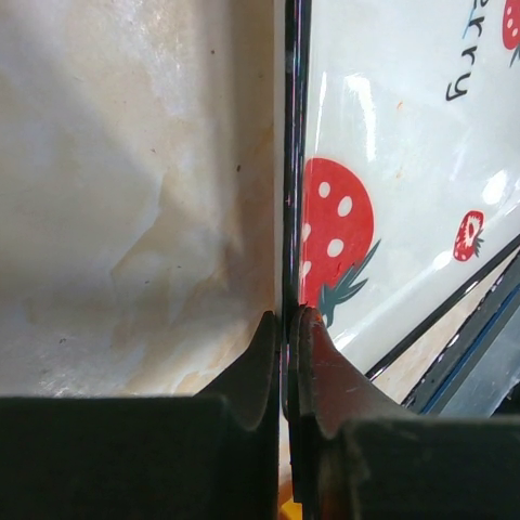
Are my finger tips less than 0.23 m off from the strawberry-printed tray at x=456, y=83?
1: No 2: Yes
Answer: 2
